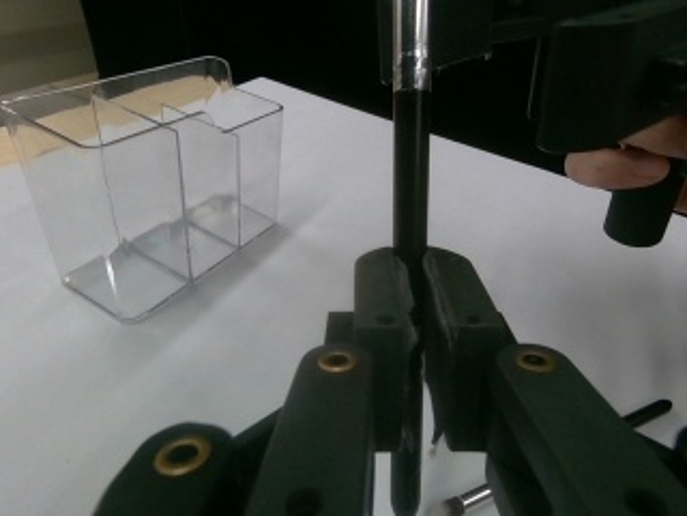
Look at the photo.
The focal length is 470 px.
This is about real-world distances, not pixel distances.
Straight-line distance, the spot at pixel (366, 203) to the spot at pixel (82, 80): 152.9 cm.
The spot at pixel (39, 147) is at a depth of 20.2 cm.
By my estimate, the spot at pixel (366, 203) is 37.2 cm from the camera.
